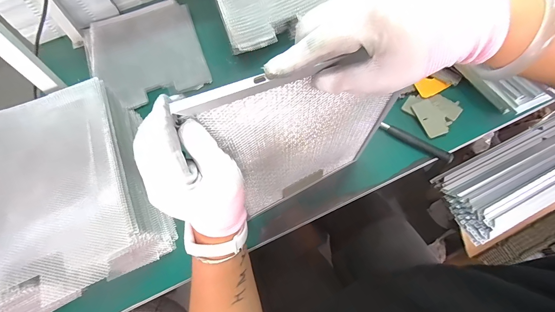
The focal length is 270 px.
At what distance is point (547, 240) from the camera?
2.849ft

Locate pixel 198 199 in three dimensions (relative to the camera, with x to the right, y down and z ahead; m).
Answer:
(-0.066, 0.037, 0.228)

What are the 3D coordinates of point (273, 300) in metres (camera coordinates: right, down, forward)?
(-0.008, 0.279, 0.521)

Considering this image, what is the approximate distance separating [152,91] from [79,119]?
0.217 meters

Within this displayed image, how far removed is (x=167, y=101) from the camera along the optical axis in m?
0.206

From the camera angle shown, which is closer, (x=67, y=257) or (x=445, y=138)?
(x=67, y=257)

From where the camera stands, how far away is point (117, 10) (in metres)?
0.805

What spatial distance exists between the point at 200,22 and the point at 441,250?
1.214m

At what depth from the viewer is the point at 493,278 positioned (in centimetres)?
26.3

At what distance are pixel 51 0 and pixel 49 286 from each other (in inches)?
26.60

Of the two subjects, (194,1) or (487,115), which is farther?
(194,1)

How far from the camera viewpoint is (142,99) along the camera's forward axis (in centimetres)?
64.4

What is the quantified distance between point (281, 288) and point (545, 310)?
1.336 ft

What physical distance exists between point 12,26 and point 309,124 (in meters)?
0.879

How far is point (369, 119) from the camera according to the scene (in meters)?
0.388

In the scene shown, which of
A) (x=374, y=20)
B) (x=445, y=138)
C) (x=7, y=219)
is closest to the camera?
(x=374, y=20)

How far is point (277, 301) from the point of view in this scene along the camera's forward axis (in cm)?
52.2

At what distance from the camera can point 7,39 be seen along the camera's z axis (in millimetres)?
441

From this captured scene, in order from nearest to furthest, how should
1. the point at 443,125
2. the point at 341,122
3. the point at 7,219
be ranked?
the point at 341,122 → the point at 7,219 → the point at 443,125

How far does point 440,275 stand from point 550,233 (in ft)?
2.990

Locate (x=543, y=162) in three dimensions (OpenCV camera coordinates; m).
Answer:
(0.726, 0.017, 0.738)

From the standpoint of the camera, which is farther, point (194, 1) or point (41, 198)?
point (194, 1)

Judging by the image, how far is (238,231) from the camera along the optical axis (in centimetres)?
28.3
